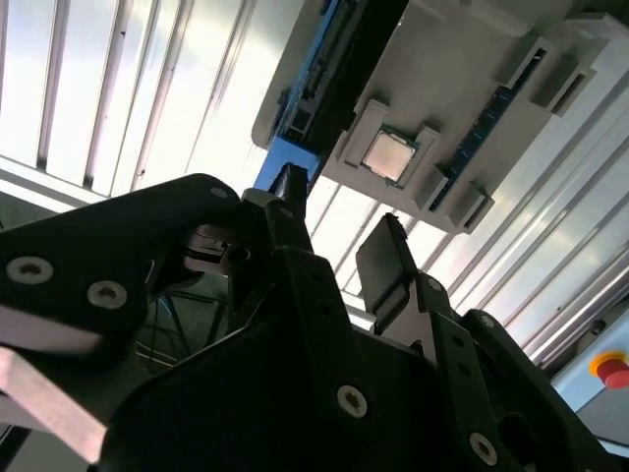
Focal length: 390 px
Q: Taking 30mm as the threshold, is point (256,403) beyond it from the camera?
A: yes
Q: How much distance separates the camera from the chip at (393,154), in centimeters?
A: 31.1cm
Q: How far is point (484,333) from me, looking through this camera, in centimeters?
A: 11.0cm
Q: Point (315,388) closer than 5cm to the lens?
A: no
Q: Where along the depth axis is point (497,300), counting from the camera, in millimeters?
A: 406mm
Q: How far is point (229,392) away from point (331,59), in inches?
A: 5.1in
